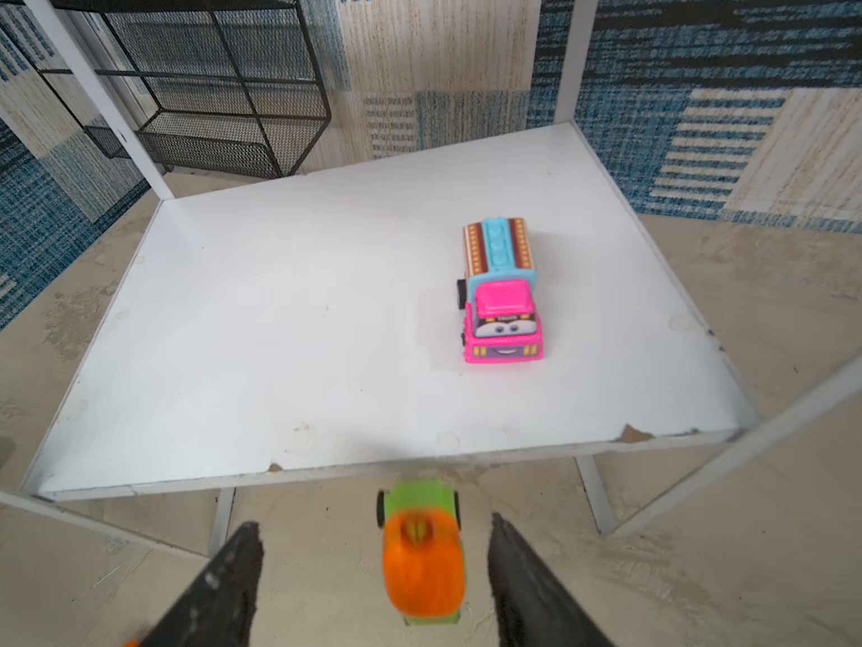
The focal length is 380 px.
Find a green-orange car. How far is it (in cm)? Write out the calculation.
Position in the image: (421, 559)
Opposite edges: (383, 555), (462, 549)
Size in the image = √((462 − 383)² + (555 − 549)²) = 79 px
Physical size ≈ 2.8 cm
Distance = focal length × physical size / size in the image = 380 × 2.8 / 79 = 13.5 cm
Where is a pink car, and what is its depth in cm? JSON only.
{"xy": [500, 292], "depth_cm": 13.9}
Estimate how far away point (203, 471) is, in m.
0.153
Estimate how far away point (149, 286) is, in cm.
22.7
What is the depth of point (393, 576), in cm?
12.8
